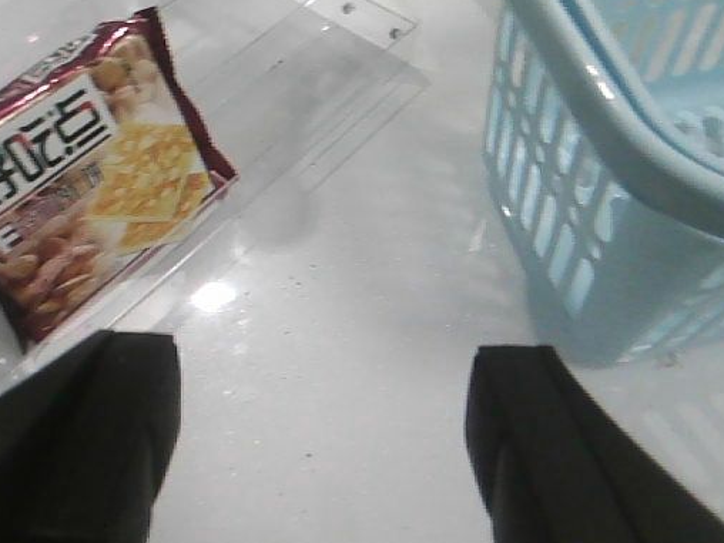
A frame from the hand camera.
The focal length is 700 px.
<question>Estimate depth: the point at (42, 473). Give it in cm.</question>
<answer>8.3 cm</answer>
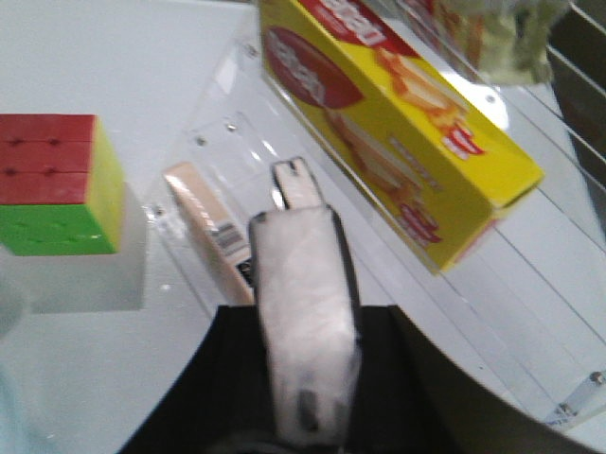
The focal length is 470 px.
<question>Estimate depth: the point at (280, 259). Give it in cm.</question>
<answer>10.3 cm</answer>
